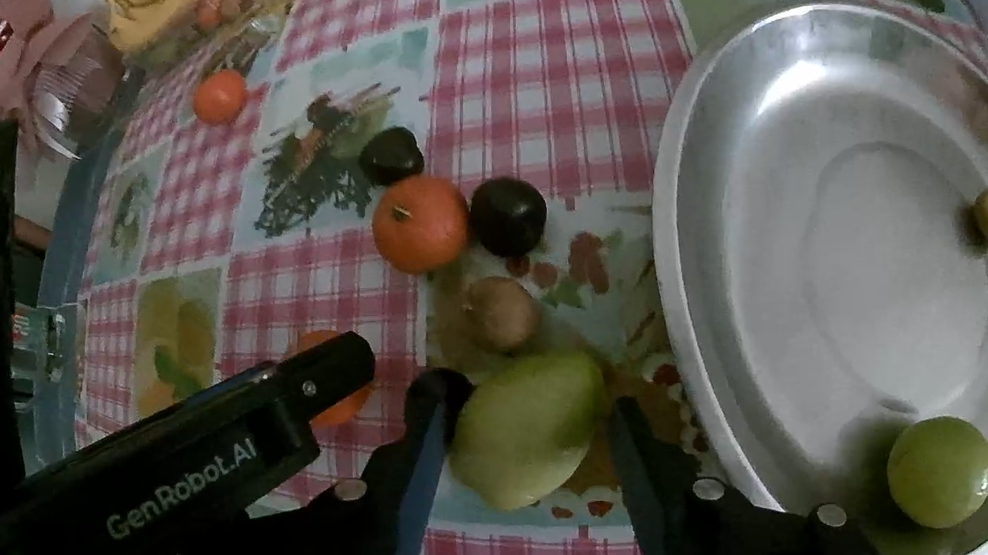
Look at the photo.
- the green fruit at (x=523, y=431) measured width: 1.4 inches.
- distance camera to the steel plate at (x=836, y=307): 5.0 inches.
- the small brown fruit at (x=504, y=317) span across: 0.8 inches.
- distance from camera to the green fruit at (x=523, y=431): 4.4 inches.
